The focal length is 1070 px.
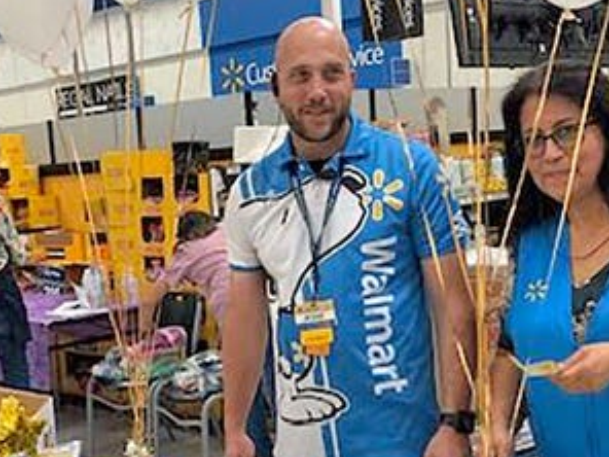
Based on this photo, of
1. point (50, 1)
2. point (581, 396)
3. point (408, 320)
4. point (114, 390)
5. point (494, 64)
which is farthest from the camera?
point (114, 390)

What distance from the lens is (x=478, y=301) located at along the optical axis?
1.67 meters

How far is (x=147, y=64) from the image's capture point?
591 inches

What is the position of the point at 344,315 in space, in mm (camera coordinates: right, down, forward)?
(77, 172, 2115)

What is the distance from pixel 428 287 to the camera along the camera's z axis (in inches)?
85.3

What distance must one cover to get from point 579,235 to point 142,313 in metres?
3.42

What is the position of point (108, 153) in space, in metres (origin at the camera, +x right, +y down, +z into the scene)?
(-1.26, -0.48, 6.88)

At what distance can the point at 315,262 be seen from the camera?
214 centimetres

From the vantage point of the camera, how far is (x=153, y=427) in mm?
4578

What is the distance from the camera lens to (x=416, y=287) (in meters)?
2.16

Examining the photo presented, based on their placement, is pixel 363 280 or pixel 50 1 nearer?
pixel 363 280

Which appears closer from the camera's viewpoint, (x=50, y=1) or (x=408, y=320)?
(x=408, y=320)

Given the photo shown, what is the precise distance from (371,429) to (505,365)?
0.29m

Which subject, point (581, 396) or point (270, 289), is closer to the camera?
point (581, 396)

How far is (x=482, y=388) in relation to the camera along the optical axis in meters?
1.68

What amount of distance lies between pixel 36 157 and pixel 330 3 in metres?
2.64

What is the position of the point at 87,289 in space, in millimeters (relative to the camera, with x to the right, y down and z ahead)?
(-1204, 333, 5864)

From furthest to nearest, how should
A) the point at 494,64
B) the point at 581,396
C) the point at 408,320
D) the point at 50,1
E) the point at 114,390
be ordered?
1. the point at 114,390
2. the point at 494,64
3. the point at 50,1
4. the point at 408,320
5. the point at 581,396

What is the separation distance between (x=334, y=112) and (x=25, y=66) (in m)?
16.0

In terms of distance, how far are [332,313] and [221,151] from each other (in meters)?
4.96

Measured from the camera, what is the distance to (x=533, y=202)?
1924mm

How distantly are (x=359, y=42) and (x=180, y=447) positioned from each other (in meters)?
6.07

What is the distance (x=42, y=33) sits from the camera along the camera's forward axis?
8.85ft
